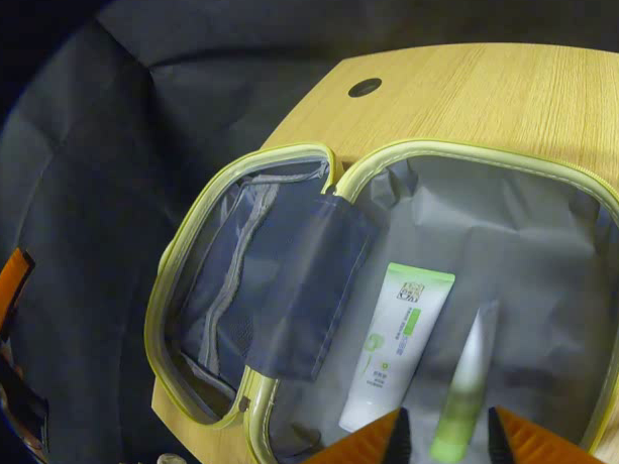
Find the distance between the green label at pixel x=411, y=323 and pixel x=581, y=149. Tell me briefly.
Estimated: 0.247 m.
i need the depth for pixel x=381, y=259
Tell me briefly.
The depth is 0.262 m.
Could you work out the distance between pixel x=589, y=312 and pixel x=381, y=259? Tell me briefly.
Roughly 0.169 m in a straight line.
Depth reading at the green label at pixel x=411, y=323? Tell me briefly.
0.214 m, roughly.
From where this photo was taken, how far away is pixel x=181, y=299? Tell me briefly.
I'd say 0.351 m.
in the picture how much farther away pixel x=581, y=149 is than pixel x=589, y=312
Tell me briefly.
Estimated 0.074 m.
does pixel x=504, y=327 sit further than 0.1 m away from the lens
Yes.
